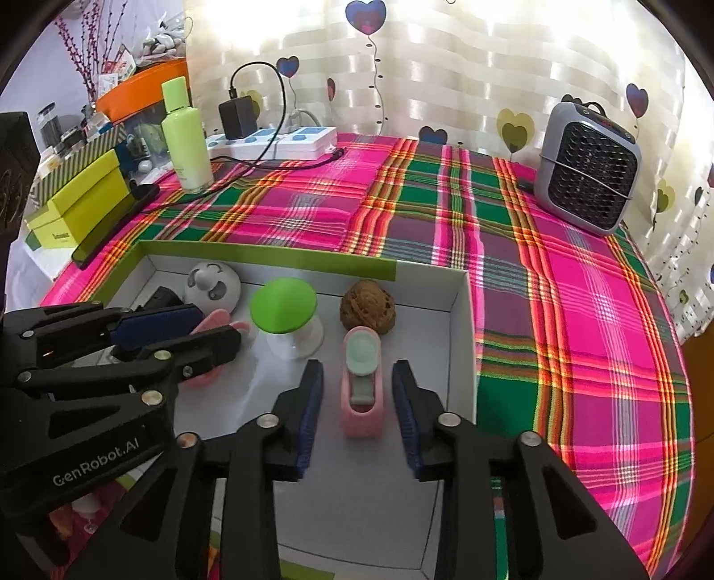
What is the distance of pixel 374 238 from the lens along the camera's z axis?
204 mm

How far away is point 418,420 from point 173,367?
88 millimetres

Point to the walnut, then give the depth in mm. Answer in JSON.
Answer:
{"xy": [368, 306], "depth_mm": 132}

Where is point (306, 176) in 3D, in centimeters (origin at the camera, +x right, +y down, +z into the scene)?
(-5.3, -13.5, 27.7)

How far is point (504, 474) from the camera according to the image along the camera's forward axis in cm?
6.0

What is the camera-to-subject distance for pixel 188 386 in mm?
131

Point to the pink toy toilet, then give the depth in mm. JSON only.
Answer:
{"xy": [363, 384], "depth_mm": 113}

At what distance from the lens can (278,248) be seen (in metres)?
0.15

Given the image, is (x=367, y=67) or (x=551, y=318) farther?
(x=367, y=67)

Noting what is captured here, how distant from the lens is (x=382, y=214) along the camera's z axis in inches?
8.84

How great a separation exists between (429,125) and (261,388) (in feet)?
1.37

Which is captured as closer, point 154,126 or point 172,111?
point 172,111

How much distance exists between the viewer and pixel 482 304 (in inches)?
6.38

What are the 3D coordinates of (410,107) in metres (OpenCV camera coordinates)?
(0.085, -0.297, 0.342)

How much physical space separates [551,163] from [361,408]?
28.0 centimetres

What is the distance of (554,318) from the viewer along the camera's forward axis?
0.15 metres

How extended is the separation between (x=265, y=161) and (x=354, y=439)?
0.34 metres

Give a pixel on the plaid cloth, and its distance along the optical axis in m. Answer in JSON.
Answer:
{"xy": [446, 223], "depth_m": 0.216}

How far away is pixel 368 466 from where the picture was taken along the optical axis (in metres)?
0.11

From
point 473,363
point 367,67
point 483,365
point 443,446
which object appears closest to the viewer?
point 443,446
